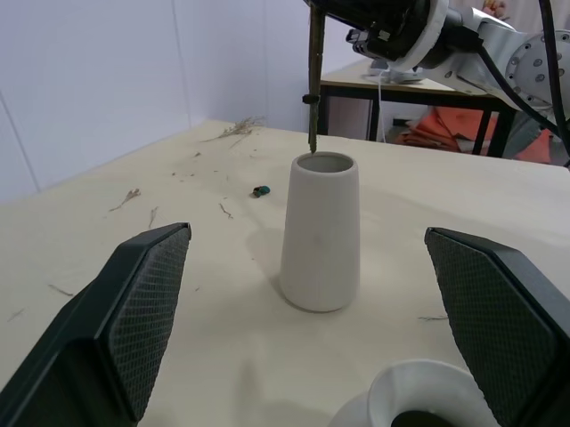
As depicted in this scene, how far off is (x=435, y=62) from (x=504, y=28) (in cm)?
5.9

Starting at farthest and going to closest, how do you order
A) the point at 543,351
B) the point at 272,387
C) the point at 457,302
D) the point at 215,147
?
the point at 215,147, the point at 272,387, the point at 457,302, the point at 543,351

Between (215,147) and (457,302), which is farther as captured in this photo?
(215,147)

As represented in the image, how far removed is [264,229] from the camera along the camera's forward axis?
0.443 m

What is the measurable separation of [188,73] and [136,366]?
0.810 m

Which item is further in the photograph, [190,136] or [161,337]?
[190,136]

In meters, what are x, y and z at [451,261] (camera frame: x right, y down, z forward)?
(0.043, 0.012, 0.090)

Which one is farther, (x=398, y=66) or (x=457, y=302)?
(x=398, y=66)

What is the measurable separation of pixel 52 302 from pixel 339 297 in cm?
27.1

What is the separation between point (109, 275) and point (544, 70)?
1.133 feet

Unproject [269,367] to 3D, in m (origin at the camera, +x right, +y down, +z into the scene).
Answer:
(-0.012, 0.119, 0.271)

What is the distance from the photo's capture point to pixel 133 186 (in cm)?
56.9

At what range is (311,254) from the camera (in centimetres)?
28.8

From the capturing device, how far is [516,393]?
65mm

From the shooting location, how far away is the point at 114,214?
48.6 centimetres

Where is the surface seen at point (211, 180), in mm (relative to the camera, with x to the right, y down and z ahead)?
(-122, -57, 589)

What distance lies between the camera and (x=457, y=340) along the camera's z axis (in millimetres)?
85

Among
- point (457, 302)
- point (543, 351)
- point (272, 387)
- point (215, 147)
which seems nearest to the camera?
point (543, 351)

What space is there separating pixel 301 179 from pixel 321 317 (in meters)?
0.130

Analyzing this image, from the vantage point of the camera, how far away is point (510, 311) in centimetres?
6.7

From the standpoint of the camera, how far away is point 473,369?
0.257 feet

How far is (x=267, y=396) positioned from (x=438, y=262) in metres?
0.200

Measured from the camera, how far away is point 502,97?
0.307m
